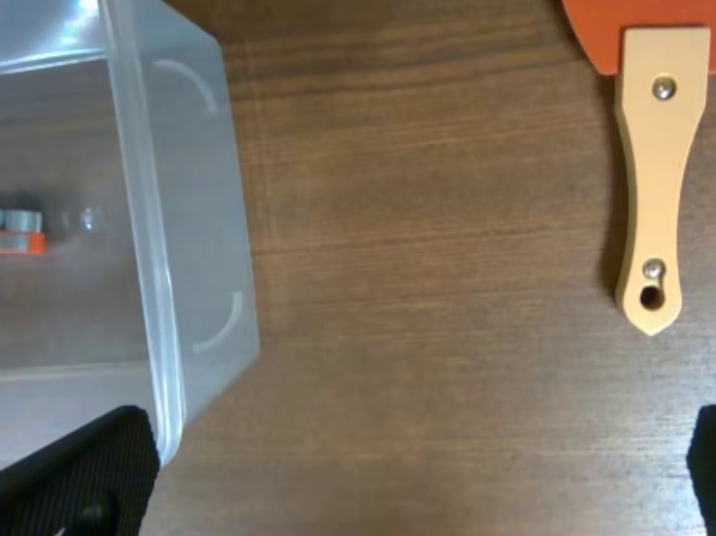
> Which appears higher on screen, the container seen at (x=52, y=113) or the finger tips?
The container seen at (x=52, y=113)
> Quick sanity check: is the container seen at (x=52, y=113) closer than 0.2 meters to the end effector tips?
No
